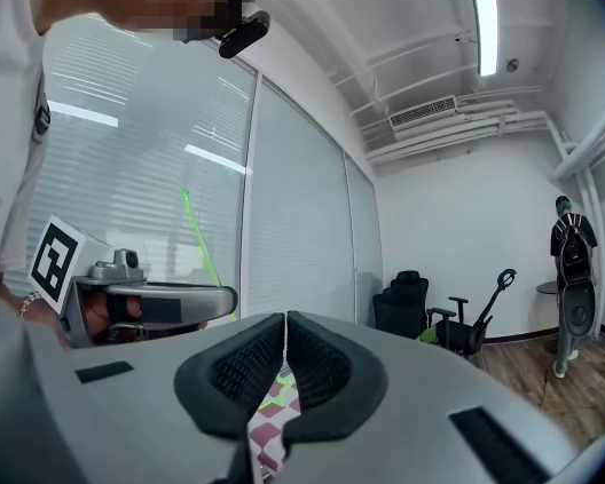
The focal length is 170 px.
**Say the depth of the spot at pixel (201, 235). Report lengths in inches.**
It's 20.3 inches away.

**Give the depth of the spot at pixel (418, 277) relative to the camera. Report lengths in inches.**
It's about 80.1 inches away.

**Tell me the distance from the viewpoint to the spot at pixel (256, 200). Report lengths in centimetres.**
70.0 centimetres.

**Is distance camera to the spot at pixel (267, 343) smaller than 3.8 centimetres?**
No.

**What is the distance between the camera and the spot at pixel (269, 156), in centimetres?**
It's roughly 78.4 centimetres from the lens.

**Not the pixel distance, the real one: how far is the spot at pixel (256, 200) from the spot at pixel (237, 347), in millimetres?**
692 millimetres or so.

